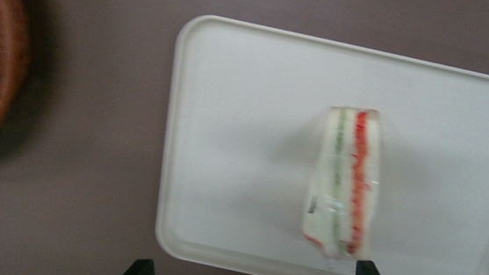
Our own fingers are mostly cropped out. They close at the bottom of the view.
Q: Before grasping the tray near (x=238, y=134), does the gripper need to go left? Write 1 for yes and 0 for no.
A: 1
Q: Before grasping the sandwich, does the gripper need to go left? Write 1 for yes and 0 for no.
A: 0
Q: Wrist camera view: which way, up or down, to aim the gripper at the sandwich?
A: Up
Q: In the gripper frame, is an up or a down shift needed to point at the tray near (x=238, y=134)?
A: Up
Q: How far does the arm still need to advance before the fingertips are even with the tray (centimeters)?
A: Around 20.3 cm
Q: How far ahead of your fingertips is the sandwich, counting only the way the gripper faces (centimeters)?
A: Around 12.1 cm
